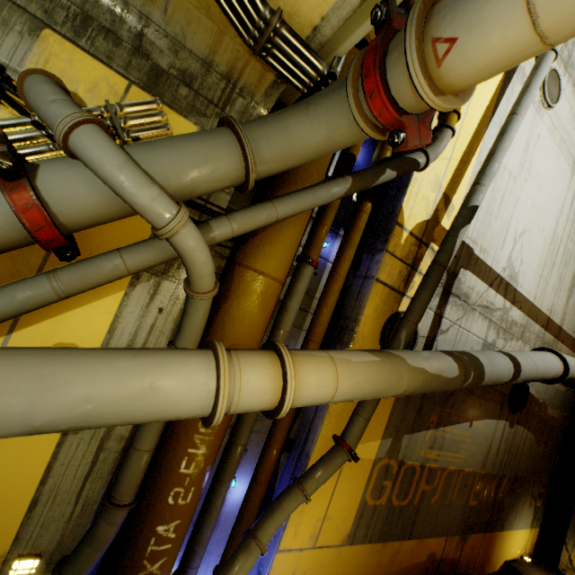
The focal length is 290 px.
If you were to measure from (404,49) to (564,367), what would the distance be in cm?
594

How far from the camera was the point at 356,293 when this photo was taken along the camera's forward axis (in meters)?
4.52

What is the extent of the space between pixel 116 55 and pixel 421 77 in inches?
103

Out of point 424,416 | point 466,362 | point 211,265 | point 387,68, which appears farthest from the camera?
point 424,416

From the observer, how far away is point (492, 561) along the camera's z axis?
281 inches

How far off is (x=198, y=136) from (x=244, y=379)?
196 centimetres

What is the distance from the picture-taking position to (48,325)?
251cm

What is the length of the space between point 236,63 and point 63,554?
5013 millimetres

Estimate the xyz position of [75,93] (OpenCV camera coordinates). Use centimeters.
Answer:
(-181, -165, 245)

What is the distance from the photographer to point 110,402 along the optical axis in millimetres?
1716

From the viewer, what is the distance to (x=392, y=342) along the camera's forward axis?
4.16 meters

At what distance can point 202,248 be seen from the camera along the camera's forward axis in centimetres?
235

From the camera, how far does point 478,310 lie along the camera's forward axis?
574cm

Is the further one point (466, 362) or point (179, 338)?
point (466, 362)

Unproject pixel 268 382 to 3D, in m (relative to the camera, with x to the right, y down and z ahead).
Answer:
(-0.15, 0.73, 2.22)

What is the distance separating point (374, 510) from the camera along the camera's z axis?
190 inches

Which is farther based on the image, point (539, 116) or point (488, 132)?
point (539, 116)

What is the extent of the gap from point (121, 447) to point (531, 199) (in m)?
8.58

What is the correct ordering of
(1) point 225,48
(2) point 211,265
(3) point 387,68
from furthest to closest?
(1) point 225,48
(2) point 211,265
(3) point 387,68

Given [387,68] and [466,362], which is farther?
[466,362]

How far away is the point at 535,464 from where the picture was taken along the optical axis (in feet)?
25.6

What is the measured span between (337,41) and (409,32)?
1033mm

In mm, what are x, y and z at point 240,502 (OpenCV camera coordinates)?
(-673, 3070, 4102)
